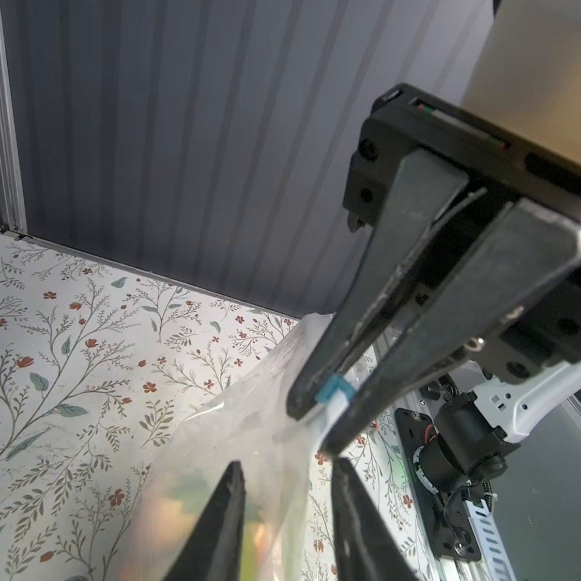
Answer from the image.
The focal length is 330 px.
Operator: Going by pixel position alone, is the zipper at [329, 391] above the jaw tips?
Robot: Yes
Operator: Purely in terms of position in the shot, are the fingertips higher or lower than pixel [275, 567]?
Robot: Higher
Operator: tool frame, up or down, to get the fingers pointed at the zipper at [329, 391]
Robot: Up
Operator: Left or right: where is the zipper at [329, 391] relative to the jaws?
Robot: Right
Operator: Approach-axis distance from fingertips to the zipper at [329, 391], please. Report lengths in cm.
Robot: Around 0.6 cm
